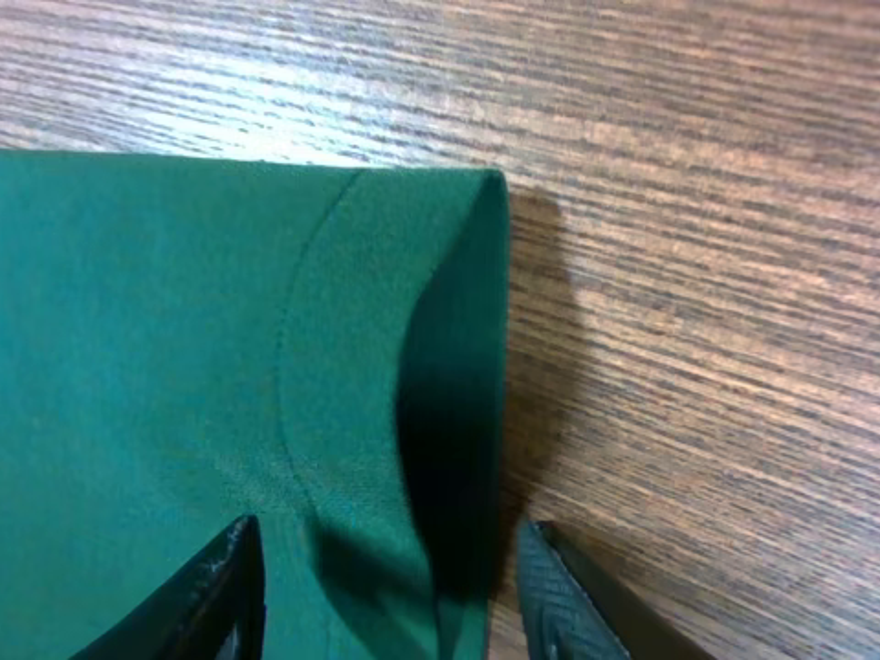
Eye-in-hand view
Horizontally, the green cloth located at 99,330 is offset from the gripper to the left.
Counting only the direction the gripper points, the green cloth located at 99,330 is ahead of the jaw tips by 2 in.
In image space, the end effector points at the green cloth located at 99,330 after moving up.
